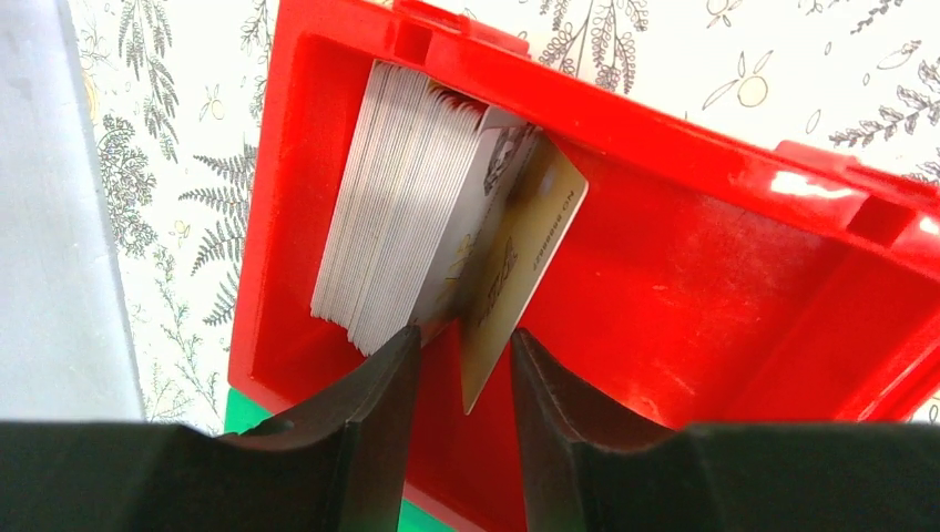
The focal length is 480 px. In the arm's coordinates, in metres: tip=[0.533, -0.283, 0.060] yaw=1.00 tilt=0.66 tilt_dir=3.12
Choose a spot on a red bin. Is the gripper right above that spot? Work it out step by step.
Red bin: at (721, 288)
Where the gripper would land: (511, 283)
Error right in the picture ≈ 0.075 m
Error up in the picture ≈ 0.009 m
Picture right, in the arm's axes = (cos(yaw), sin(yaw)) = (cos(1.00), sin(1.00)) = (0.540, 0.841)
Picture up, in the arm's axes = (-sin(yaw), cos(yaw)) = (-0.841, 0.540)
Move = error right · picture right + error up · picture up = 0.075 · (0.540, 0.841) + 0.009 · (-0.841, 0.540) = (0.033, 0.068) m
Target = tip + move = (0.533, -0.283) + (0.033, 0.068) = (0.566, -0.215) m
Distance to move = √(0.033² + 0.068²) = 0.076 m
Lined up (within 0.02 m)? 0.076 ≥ 0.02, so no
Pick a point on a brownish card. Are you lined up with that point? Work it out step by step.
Brownish card: at (521, 266)
Where the gripper would land: (511, 283)
Error right in the picture ≈ 0.017 m
Error up in the picture ≈ 0.023 m
Picture right, in the arm's axes = (cos(yaw), sin(yaw)) = (cos(1.00), sin(1.00)) = (0.540, 0.841)
Picture up, in the arm's axes = (-sin(yaw), cos(yaw)) = (-0.841, 0.540)
Move = error right · picture right + error up · picture up = 0.017 · (0.540, 0.841) + 0.023 · (-0.841, 0.540) = (-0.010, 0.027) m
Target = tip + move = (0.533, -0.283) + (-0.010, 0.027) = (0.523, -0.256) m
Distance to move = √((-0.010)² + 0.027²) = 0.029 m
Lined up (within 0.02 m)? 0.029 ≥ 0.02, so no
